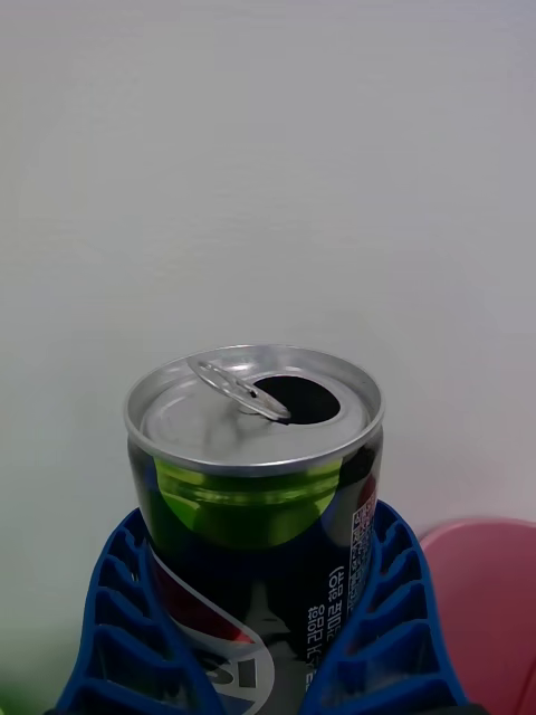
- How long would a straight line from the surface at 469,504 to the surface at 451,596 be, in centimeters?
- roughly 5.9cm
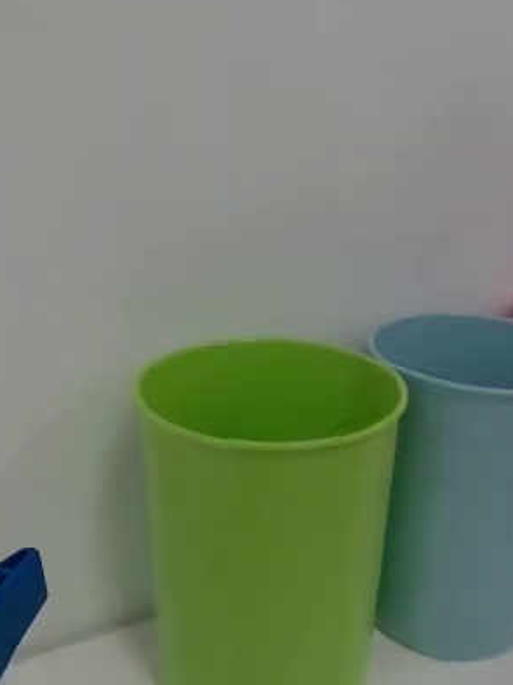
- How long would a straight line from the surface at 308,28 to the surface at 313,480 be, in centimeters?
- roughly 30.0cm
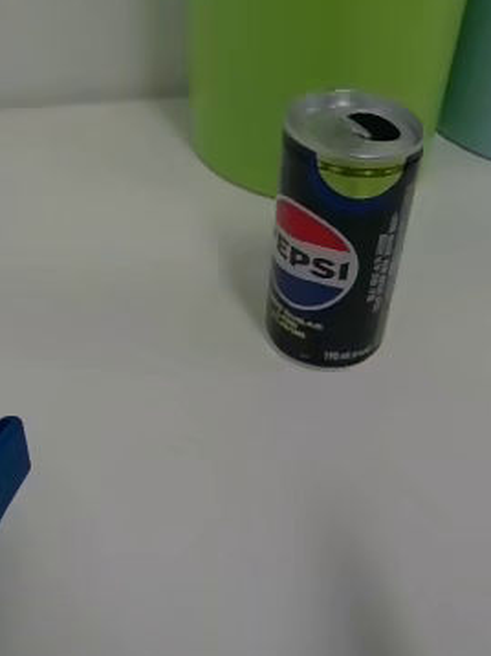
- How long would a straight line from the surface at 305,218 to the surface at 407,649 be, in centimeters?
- roughly 14.0cm
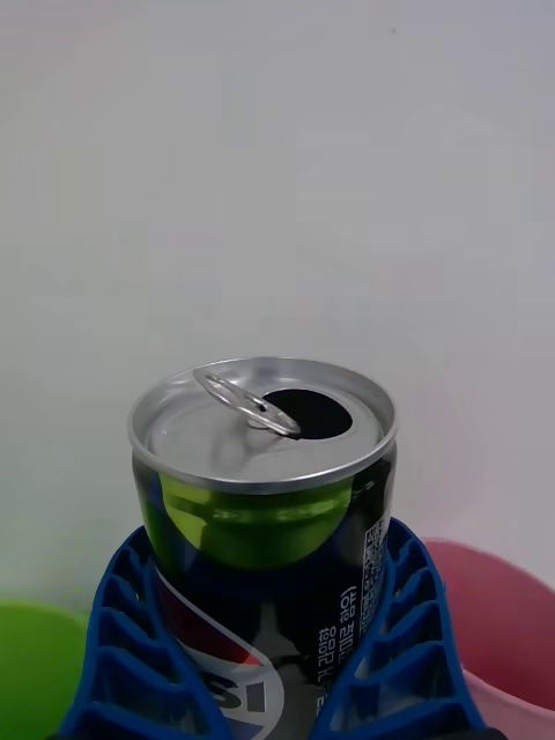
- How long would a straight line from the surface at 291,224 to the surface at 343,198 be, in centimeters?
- roughly 3.9cm
